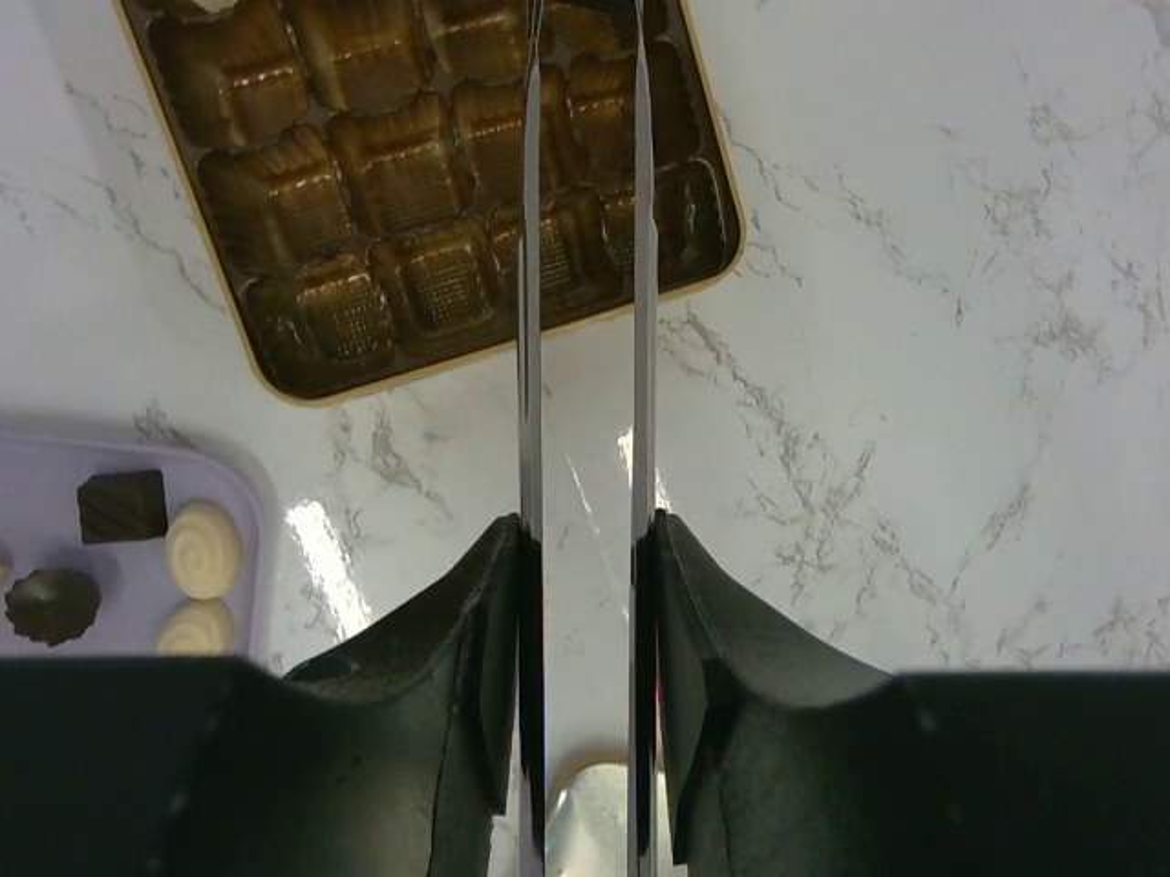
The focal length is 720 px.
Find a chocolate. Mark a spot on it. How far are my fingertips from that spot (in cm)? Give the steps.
Where the fingertips would meet: at (587, 531), depth: about 14.9 cm
Chocolate: at (123, 507), depth: about 27.2 cm
Ahead = object depth - fingertip depth = 27.2 - 14.9 = 12.3 cm
Right of the fingertips: about -17.9 cm
Down from the fingertips: about 0.7 cm
Straight-line distance = sqrt(ahead^2 + right^2 + down^2) = sqrt(12.3^2 + (-17.9)^2 + 0.7^2) = 21.7 cm
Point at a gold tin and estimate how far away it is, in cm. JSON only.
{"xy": [348, 132], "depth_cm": 25.0}
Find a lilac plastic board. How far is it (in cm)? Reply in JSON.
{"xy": [42, 470], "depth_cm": 27.6}
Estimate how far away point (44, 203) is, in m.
0.270
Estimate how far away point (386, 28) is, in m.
0.265
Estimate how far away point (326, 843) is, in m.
0.047
